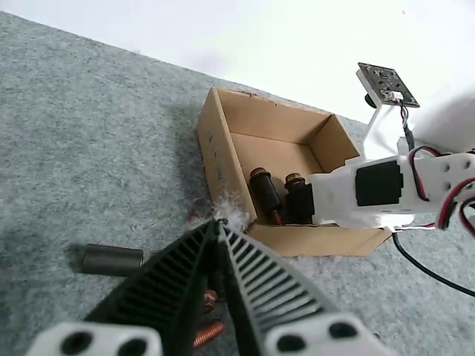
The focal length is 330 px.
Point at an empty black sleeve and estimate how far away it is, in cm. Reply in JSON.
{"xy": [112, 258], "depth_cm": 20.7}
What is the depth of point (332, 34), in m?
0.42
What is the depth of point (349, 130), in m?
0.49
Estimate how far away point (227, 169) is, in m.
0.27
